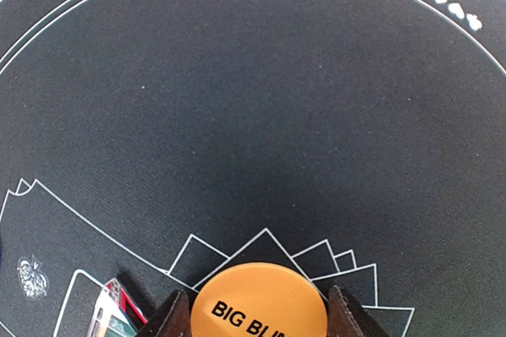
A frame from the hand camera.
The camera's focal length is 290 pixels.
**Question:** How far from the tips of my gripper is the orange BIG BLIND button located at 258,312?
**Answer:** 0.004 metres

